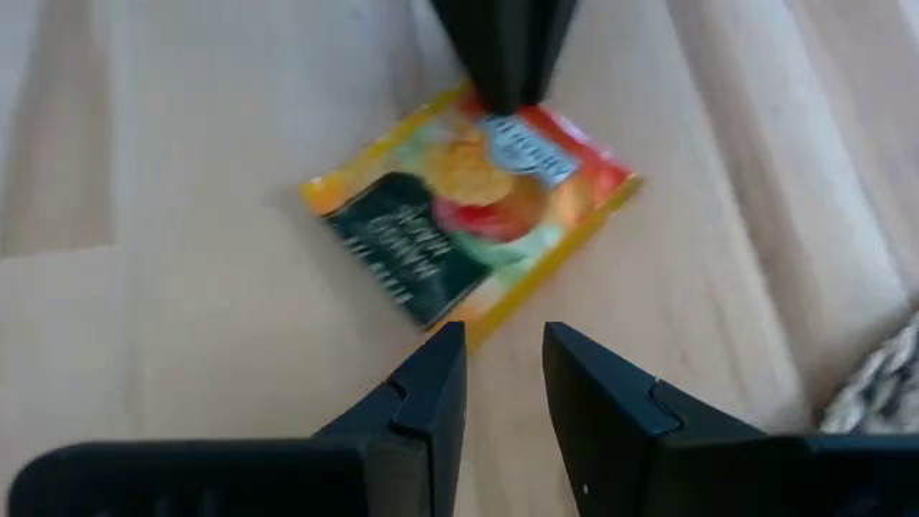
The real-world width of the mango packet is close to 2.7 in.
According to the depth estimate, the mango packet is 5.0 in from the camera.
